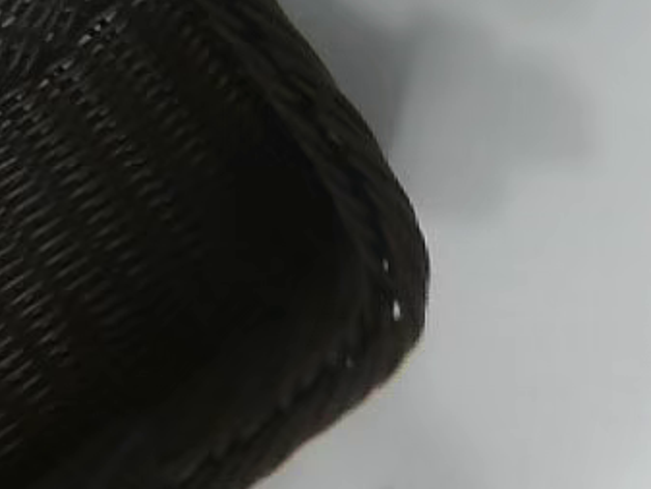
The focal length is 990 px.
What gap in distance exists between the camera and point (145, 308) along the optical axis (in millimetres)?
322

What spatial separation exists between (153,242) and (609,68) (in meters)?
0.154

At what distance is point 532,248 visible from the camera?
303 mm

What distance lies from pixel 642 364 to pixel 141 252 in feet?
0.526

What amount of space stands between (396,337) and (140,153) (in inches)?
5.46

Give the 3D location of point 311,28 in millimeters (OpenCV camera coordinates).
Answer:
(-4, -72, 329)

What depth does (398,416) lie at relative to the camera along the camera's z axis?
312 millimetres

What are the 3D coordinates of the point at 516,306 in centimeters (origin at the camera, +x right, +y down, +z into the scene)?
(5.9, 1.9, 30.3)

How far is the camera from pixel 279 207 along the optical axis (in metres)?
0.311

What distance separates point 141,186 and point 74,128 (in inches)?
1.20

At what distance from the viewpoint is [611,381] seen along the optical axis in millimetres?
294

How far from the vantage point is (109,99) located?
12.95 inches

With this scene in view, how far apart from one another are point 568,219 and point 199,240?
4.57 inches

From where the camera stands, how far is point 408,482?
0.310 m

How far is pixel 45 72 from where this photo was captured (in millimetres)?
335

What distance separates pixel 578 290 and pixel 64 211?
167 millimetres

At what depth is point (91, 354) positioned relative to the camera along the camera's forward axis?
325 millimetres

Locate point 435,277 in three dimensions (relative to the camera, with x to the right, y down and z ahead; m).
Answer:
(0.035, 0.010, 0.312)
